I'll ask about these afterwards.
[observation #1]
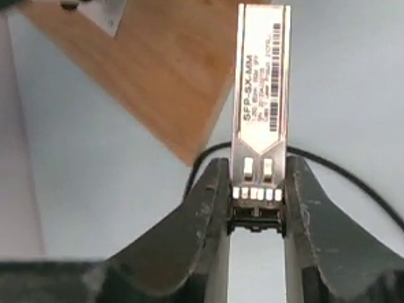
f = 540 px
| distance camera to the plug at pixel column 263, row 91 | 139 millimeters |
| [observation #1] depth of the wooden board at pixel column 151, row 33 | 586 millimeters |
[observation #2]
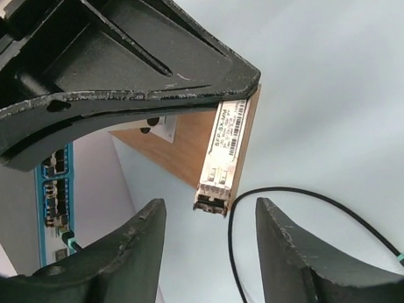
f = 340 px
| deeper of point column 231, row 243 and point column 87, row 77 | point column 231, row 243 |
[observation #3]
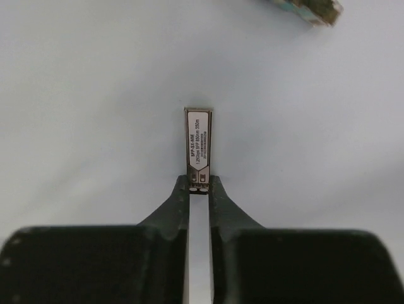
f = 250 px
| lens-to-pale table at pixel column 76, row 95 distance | 121 millimeters |
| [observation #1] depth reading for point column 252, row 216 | 131 millimeters |
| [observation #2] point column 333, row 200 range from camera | 456 millimeters |
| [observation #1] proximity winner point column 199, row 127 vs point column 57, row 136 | point column 199, row 127 |
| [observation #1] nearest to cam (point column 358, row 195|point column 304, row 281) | point column 304, row 281 |
